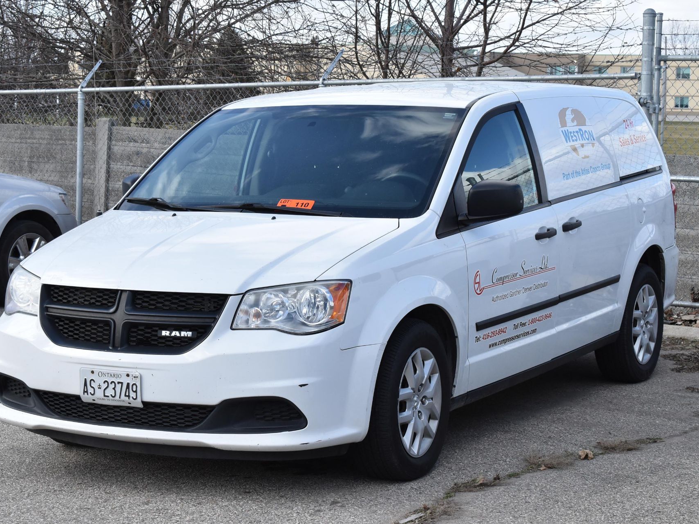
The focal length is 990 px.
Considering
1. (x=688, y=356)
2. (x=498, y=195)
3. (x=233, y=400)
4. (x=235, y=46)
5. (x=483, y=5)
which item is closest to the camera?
(x=233, y=400)

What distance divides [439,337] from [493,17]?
895 centimetres

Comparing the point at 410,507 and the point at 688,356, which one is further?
the point at 688,356

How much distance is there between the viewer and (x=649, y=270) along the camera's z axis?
672 centimetres

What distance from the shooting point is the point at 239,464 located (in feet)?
15.5

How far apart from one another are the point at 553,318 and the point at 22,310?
2835 millimetres

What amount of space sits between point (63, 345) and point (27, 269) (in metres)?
0.52

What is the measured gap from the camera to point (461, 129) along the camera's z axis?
5.04m

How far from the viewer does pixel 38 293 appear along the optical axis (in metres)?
4.41

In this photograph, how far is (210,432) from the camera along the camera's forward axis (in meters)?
4.03

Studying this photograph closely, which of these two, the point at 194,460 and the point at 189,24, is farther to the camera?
the point at 189,24

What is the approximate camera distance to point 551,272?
215 inches

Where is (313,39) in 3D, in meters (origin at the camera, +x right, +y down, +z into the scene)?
(-0.53, -3.23, 14.29)

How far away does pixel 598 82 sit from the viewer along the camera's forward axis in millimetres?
11852

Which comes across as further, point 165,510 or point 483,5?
point 483,5

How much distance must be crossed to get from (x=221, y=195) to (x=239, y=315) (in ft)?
4.29

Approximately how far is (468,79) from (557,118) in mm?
908

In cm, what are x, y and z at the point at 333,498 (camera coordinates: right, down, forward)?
(-7, 101, 422)

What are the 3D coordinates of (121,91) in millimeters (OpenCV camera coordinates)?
(-2874, -2148, 12430)

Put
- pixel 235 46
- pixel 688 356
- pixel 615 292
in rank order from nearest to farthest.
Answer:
pixel 615 292 → pixel 688 356 → pixel 235 46

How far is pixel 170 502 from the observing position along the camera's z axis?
4.17m

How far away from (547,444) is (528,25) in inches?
337

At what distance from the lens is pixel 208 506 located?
4.12 metres
